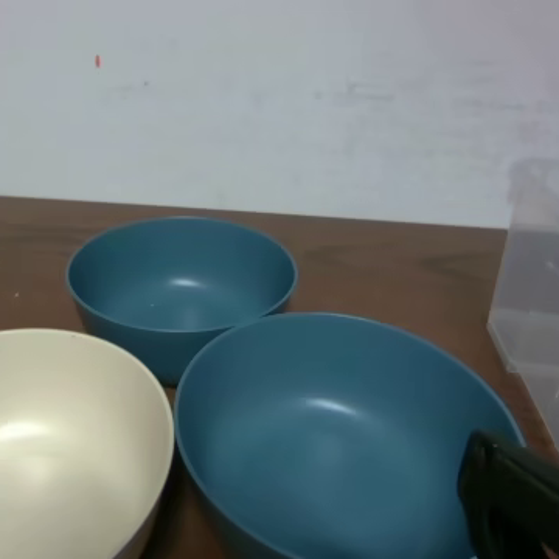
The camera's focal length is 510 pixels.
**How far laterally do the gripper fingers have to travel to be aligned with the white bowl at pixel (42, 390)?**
left by 10.0cm

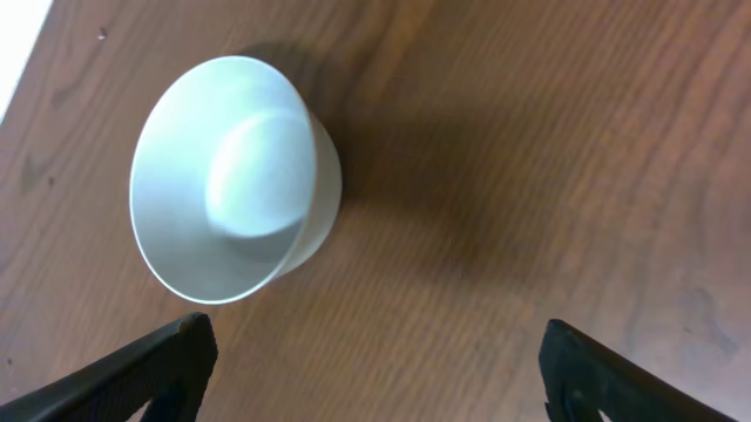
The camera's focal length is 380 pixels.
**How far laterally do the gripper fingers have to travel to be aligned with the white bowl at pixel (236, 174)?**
left by 8.5cm

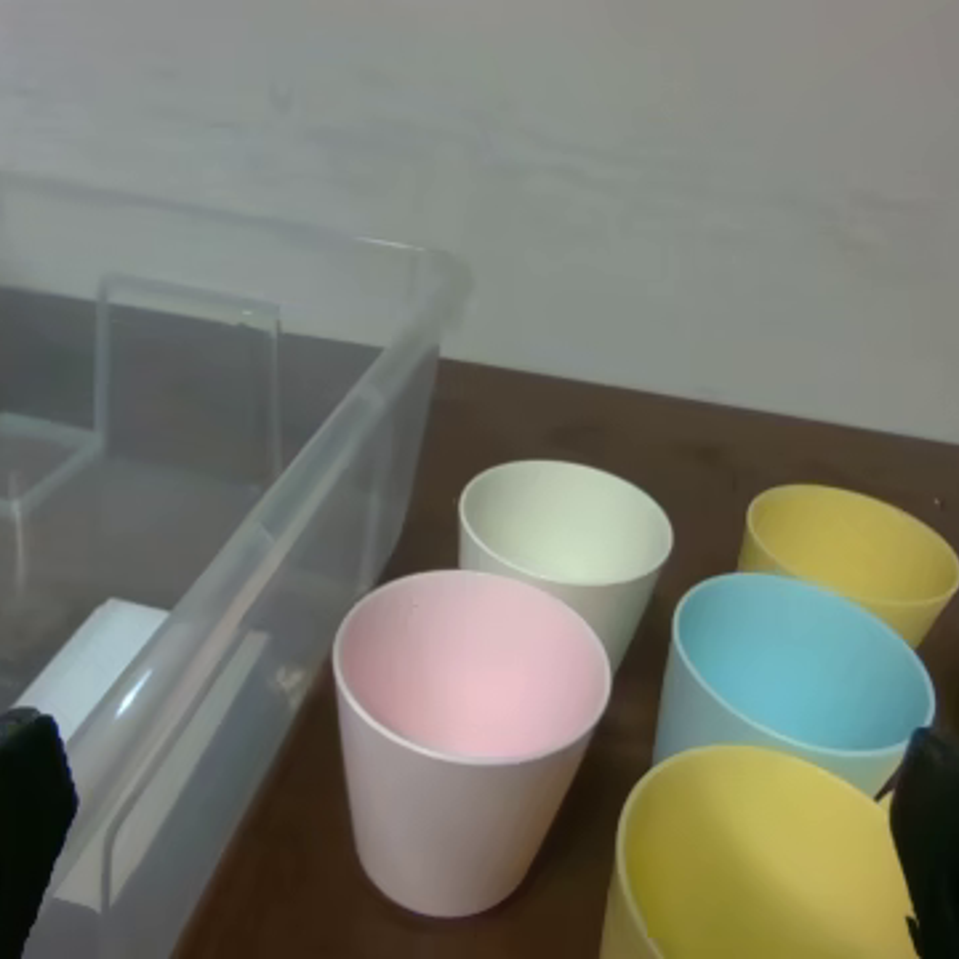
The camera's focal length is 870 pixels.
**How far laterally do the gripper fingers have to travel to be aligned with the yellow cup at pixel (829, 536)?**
right by 14.5cm

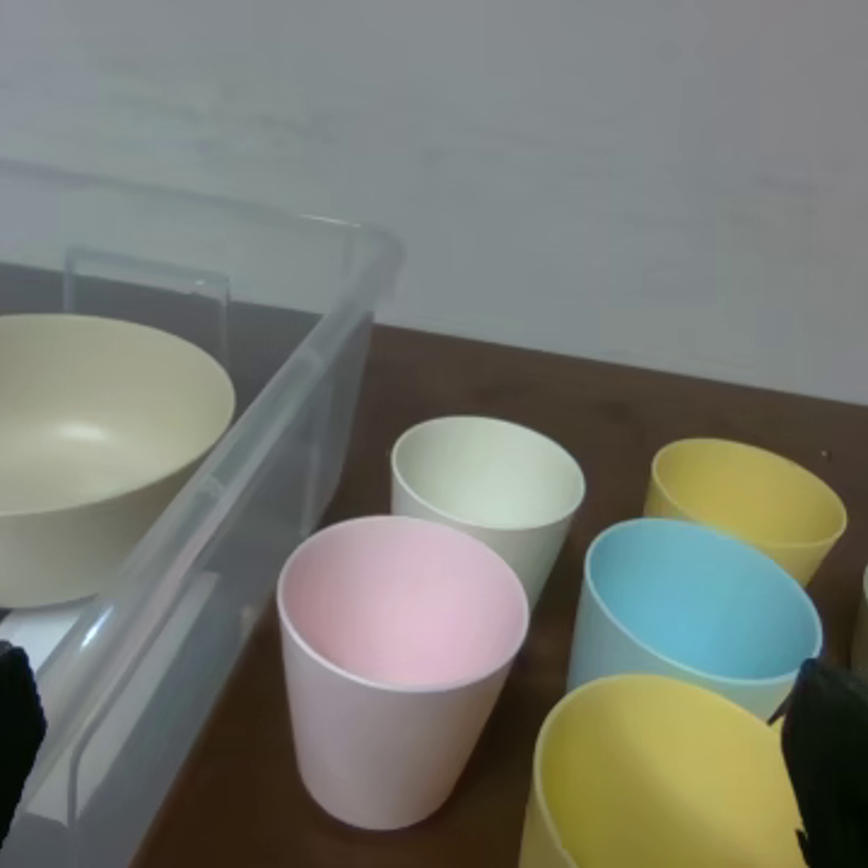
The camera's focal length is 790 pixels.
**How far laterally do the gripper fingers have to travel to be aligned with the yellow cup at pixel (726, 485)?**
right by 14.5cm

